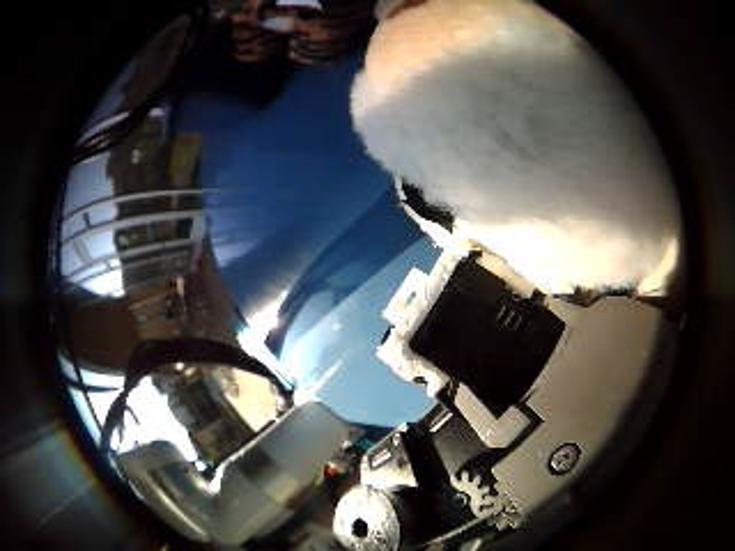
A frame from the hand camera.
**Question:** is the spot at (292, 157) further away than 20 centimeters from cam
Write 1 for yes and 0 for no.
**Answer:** 0

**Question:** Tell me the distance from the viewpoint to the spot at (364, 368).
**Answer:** 11.6 centimeters

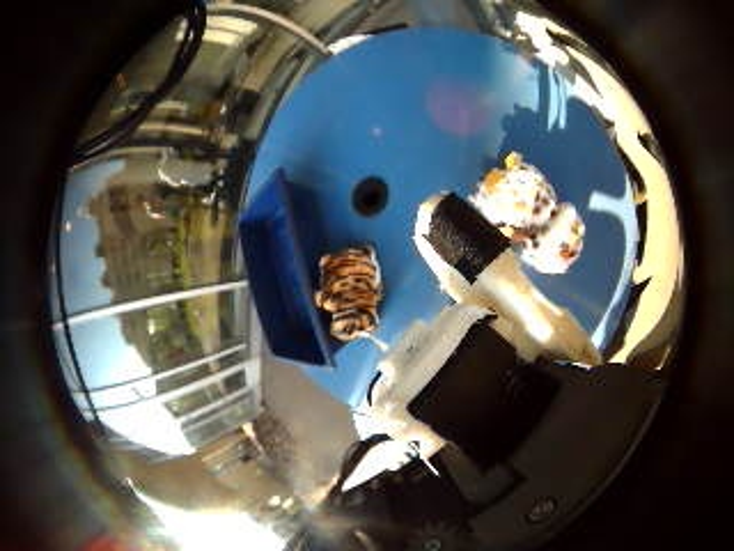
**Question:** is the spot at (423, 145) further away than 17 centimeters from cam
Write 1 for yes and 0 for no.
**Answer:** 1

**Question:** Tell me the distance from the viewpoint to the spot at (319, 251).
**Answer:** 34.5 centimeters

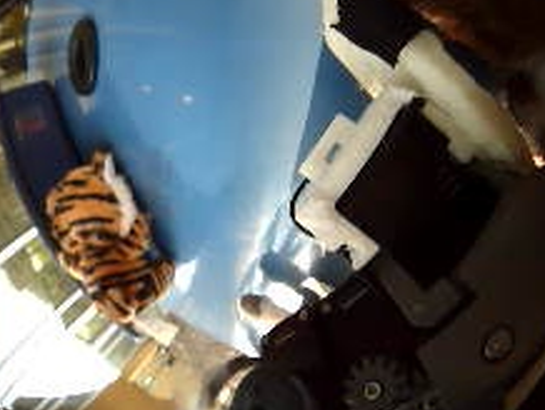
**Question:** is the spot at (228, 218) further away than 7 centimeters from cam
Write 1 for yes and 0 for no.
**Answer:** 1

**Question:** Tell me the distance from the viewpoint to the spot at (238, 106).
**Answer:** 7.5 centimeters

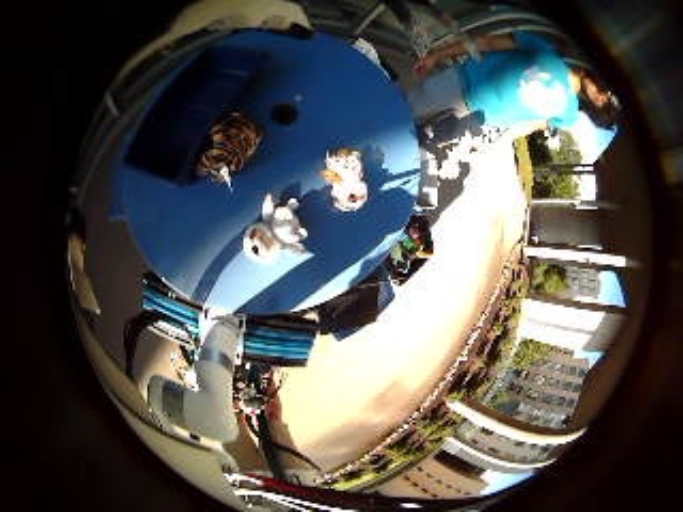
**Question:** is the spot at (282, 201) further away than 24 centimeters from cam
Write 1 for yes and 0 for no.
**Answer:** 1

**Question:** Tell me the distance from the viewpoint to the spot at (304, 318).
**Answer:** 47.0 centimeters

